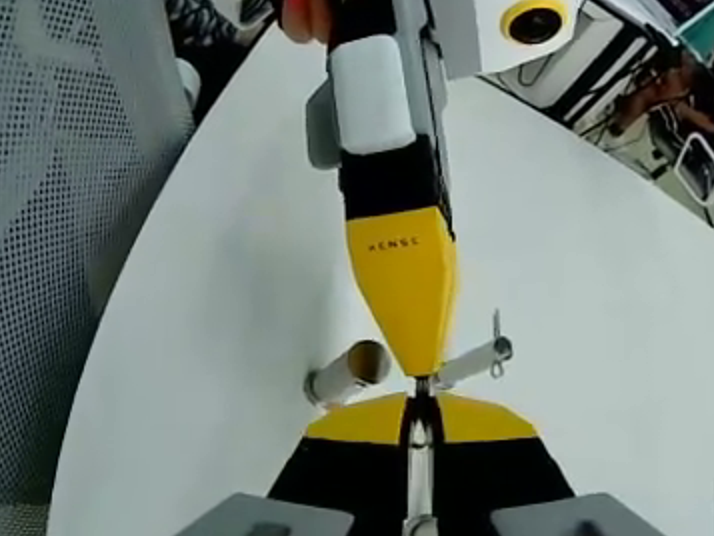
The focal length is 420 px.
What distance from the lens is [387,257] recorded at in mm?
109

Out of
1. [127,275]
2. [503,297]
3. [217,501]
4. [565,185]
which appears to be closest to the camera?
[217,501]

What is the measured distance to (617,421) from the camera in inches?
11.37

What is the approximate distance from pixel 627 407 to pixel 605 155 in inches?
13.81

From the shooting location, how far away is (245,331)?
0.224m

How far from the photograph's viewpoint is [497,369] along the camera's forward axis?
0.204m

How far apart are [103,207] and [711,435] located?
1.975 feet

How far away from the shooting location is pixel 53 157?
0.176 metres

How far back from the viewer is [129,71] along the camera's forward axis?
20.3 cm

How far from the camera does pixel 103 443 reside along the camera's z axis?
0.168 meters

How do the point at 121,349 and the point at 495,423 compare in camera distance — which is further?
the point at 121,349

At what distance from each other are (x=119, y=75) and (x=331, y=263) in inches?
6.81

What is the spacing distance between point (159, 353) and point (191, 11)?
57.2 centimetres

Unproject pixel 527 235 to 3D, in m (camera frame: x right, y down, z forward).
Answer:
(0.146, -0.026, 0.345)

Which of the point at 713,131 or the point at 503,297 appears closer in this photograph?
the point at 503,297

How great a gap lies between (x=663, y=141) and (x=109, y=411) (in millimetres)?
2232

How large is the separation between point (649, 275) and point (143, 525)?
1.667 feet

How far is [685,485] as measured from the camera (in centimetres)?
28.2

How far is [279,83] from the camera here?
31.8 centimetres

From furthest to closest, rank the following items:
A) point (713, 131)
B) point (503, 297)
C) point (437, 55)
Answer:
point (713, 131) → point (503, 297) → point (437, 55)

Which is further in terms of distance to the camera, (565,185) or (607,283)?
(565,185)

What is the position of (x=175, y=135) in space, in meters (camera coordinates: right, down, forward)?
(-0.127, -0.086, 0.262)

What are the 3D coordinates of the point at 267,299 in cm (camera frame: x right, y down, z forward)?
(-5.1, 1.8, 23.8)
